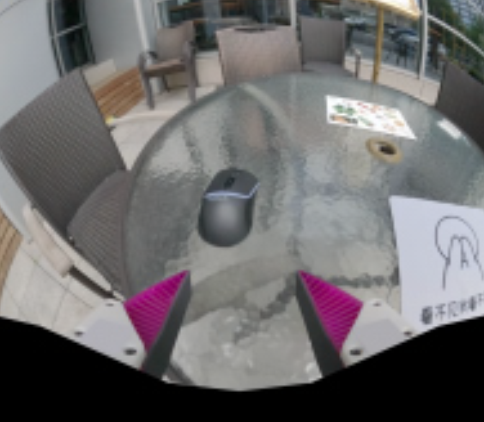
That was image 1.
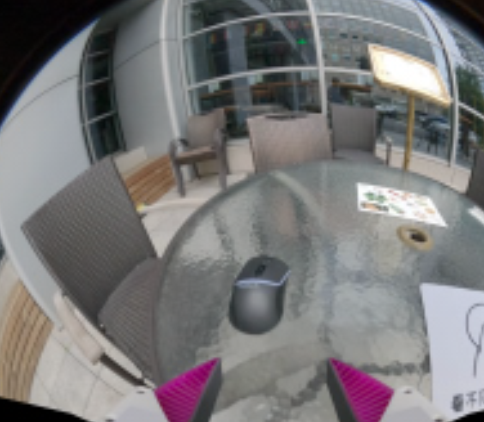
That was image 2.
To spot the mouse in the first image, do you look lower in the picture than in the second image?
no
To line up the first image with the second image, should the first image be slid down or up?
down
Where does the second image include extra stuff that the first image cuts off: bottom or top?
top
